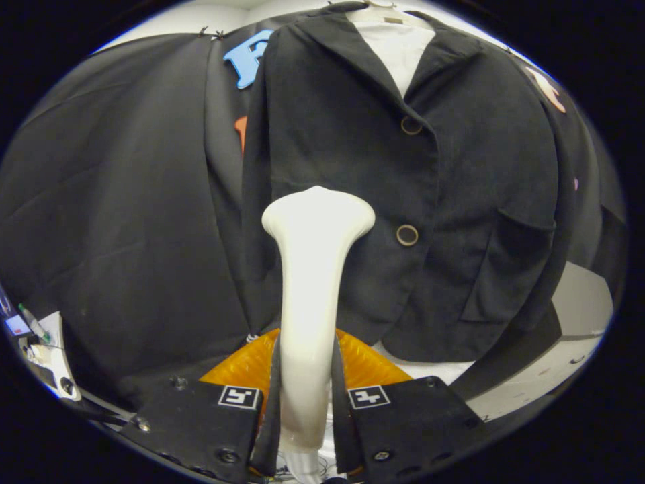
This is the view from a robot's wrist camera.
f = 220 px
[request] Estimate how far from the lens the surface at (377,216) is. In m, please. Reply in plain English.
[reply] The distance between the lens and the surface at (377,216) is 0.214 m.
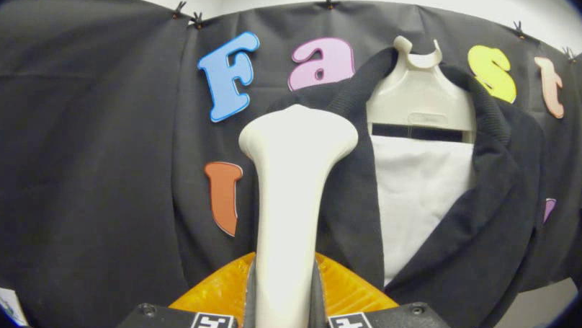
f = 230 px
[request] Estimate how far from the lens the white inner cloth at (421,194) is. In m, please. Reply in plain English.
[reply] The distance between the lens and the white inner cloth at (421,194) is 0.216 m.
